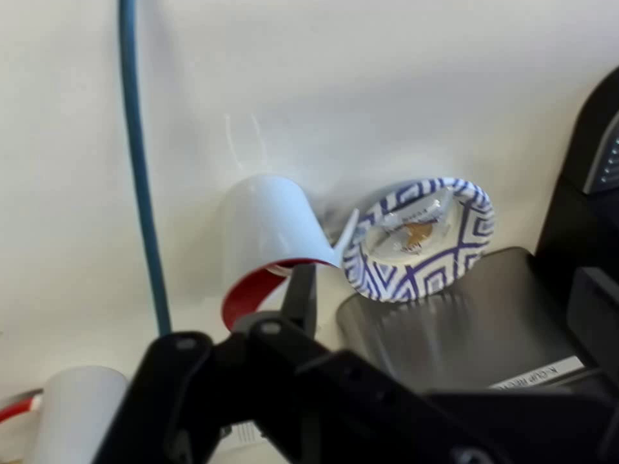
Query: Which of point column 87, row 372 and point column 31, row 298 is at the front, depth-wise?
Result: point column 31, row 298
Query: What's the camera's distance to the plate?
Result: roughly 482 mm
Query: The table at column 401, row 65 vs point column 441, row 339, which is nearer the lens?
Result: the table at column 401, row 65
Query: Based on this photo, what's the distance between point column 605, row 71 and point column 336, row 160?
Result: roughly 251 mm
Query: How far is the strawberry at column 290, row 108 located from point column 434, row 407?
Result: not visible
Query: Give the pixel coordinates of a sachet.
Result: column 413, row 228
